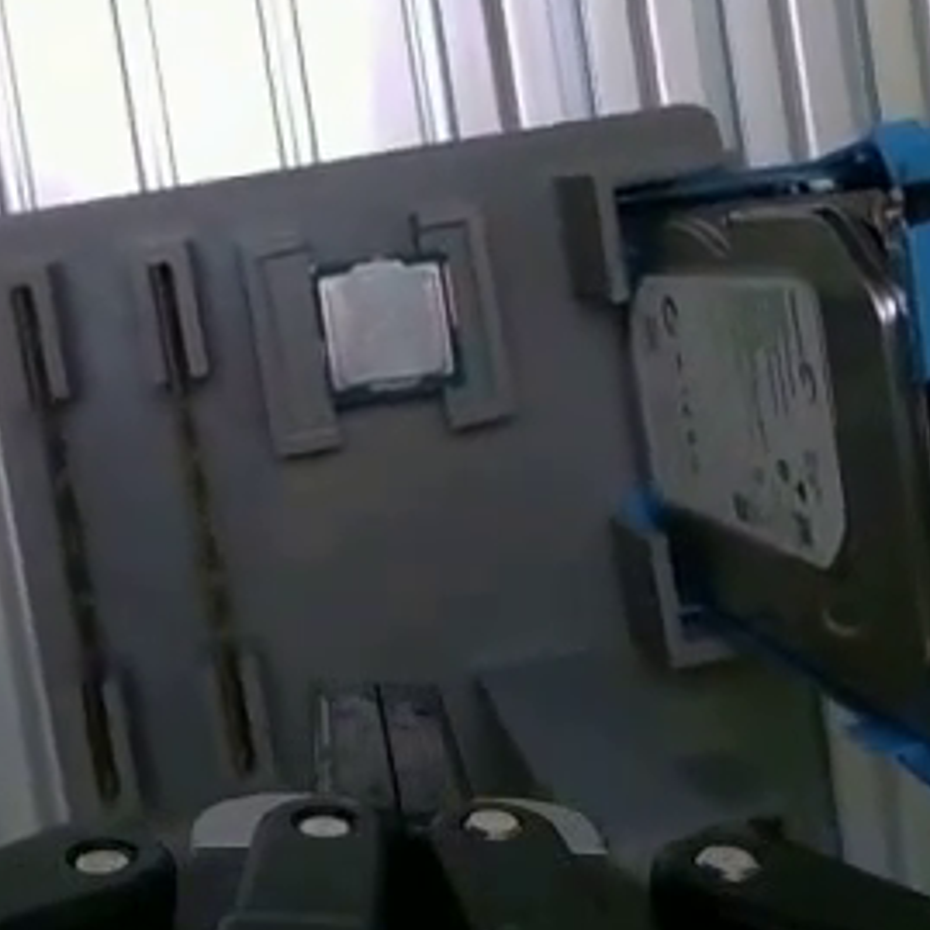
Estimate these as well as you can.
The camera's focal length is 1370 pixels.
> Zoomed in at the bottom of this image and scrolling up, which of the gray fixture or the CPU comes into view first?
the gray fixture
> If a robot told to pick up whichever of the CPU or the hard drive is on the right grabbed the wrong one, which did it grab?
the CPU
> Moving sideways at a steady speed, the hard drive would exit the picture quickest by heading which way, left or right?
right
